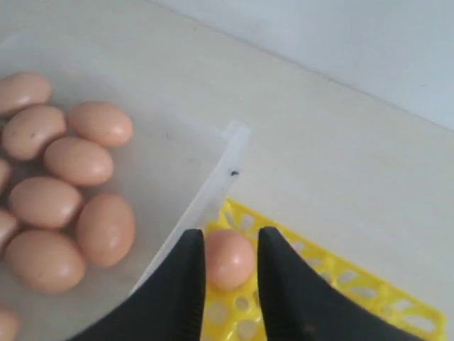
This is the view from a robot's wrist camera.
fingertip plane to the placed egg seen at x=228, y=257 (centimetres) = 9.7
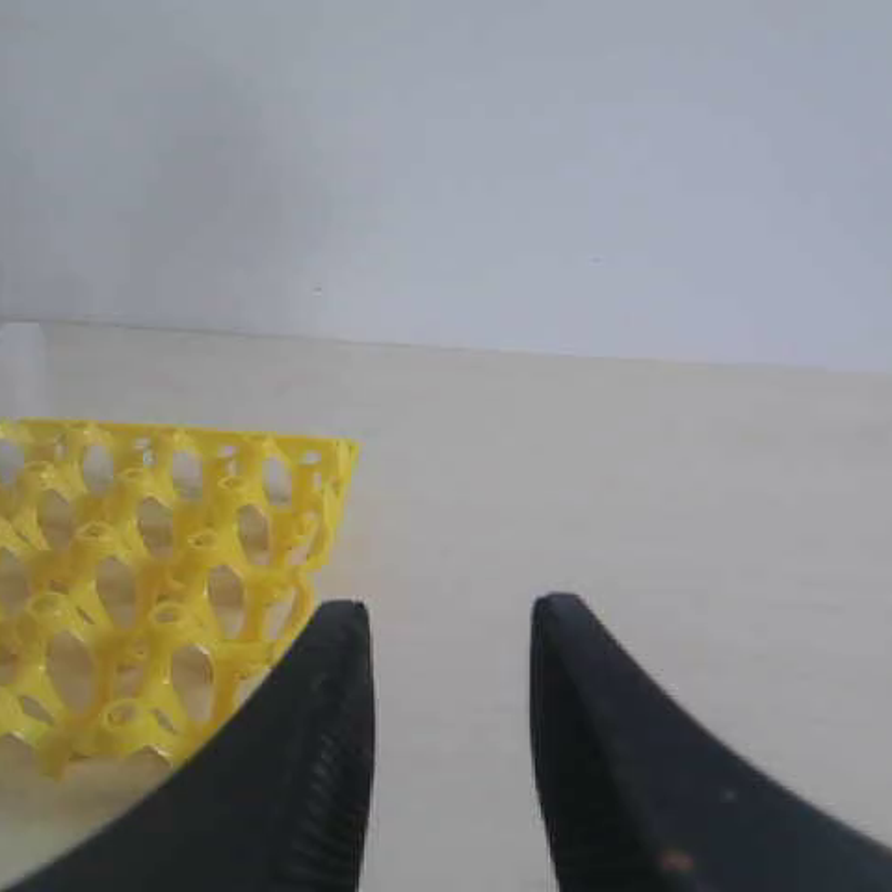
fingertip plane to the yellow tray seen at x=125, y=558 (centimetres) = 25.0
